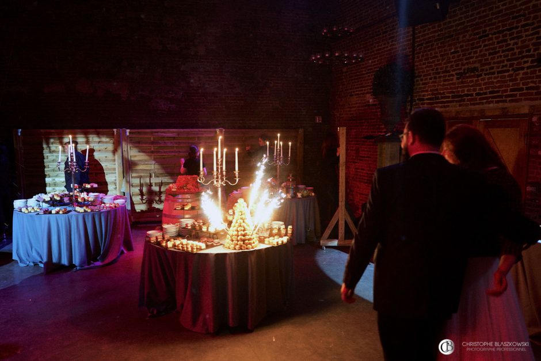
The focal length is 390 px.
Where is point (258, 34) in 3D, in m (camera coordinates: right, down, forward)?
(-0.29, -3.45, 9.24)

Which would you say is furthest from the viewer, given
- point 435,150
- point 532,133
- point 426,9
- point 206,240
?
point 426,9

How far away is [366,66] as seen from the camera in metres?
8.32

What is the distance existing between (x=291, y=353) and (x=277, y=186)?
3.68 meters

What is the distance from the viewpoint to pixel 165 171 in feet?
28.7

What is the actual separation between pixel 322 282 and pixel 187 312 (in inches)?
76.6

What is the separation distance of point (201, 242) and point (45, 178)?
5870mm

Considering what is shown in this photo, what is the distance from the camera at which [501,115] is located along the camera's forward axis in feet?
17.6

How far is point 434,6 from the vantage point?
5.86 meters

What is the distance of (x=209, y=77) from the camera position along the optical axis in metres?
9.02

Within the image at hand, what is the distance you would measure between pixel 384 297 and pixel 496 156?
1143 mm

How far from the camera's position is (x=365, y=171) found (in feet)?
27.6

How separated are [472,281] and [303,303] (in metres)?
2.53

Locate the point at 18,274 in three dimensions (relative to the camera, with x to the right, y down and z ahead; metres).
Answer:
(-3.46, 1.29, 5.37)

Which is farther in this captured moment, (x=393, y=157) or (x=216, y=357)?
(x=393, y=157)

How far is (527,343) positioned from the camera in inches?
87.1

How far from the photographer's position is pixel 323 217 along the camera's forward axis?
8391mm

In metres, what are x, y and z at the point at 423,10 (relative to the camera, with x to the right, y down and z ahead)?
(2.40, -2.65, 6.12)

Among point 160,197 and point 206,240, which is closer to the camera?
point 206,240

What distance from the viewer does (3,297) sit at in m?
4.57

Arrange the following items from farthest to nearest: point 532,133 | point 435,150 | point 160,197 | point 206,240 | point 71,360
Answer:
1. point 160,197
2. point 532,133
3. point 206,240
4. point 71,360
5. point 435,150

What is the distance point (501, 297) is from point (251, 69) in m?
8.03

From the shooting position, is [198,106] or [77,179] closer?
[77,179]
